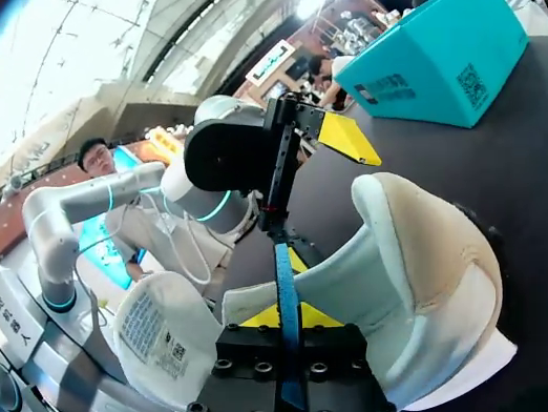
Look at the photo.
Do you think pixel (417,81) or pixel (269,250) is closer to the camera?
Pixel (417,81)
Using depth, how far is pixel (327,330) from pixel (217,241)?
About 927 millimeters
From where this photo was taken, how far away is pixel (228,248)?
About 960 millimeters
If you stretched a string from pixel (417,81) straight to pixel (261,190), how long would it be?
About 236 millimeters
